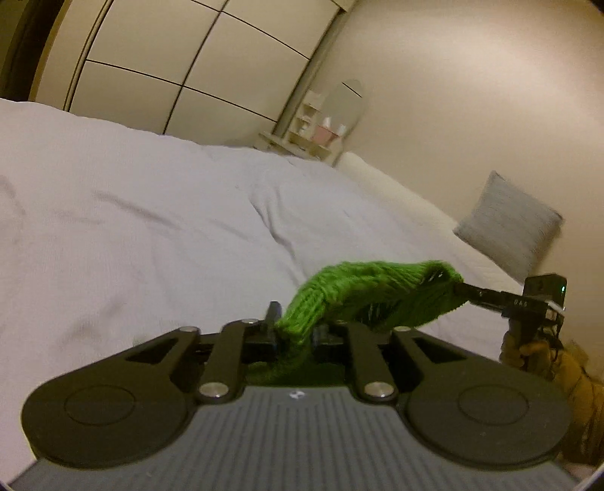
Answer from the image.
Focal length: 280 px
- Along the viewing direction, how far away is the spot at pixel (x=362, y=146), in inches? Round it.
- ~63 in.
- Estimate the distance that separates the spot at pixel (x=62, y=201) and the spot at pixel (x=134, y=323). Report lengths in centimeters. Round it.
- ~27 cm.
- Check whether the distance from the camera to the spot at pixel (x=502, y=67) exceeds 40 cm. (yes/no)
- Yes.
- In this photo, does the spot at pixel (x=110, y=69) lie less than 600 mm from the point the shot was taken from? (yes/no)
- No.
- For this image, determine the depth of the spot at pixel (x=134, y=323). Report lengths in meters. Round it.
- ~0.27 m.
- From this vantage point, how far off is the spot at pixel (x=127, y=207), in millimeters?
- ~439 mm.
